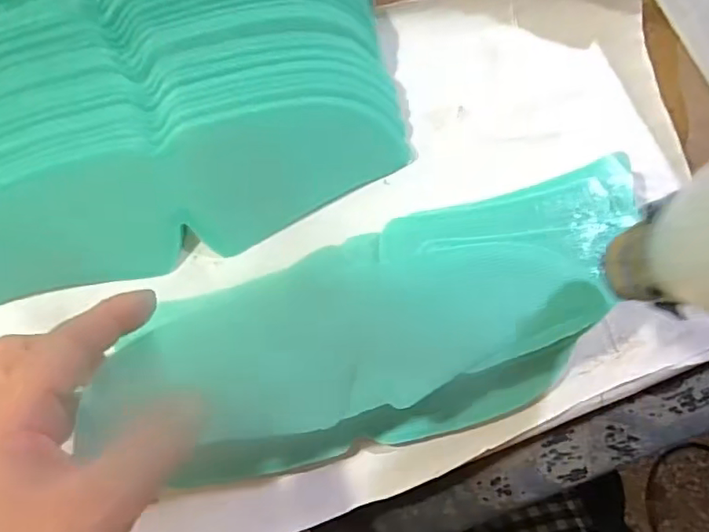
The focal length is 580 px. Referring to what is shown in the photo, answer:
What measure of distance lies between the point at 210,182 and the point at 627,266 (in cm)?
20.0

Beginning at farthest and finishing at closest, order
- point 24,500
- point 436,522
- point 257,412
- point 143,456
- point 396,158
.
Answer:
point 396,158 → point 436,522 → point 257,412 → point 143,456 → point 24,500

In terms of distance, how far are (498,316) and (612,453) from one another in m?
0.11

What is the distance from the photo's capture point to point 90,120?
11.11 inches

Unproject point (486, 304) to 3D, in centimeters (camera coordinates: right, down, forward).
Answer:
(6.3, 2.0, 27.5)

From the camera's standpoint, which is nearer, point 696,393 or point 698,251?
point 698,251

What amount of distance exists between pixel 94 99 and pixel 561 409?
27.4 cm

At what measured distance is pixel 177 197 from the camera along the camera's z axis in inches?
11.73

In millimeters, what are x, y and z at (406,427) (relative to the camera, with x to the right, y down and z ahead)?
(26, 82, 283)

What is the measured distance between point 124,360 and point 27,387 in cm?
5.0

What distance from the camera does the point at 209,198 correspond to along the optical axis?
302 mm

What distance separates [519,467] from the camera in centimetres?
30.1

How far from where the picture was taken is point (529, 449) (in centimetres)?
30.4

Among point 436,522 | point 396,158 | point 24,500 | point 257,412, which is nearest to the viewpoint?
point 24,500

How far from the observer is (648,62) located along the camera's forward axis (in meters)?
0.34

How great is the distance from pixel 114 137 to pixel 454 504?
0.825ft

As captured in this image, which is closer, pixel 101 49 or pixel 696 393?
pixel 101 49

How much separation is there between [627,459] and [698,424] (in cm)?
4.5

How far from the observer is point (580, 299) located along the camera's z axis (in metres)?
0.27

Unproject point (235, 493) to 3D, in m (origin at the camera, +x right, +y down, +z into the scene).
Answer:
(-0.059, 0.114, 0.276)

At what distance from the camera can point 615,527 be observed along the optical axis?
44.8 centimetres

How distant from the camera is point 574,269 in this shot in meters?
0.28
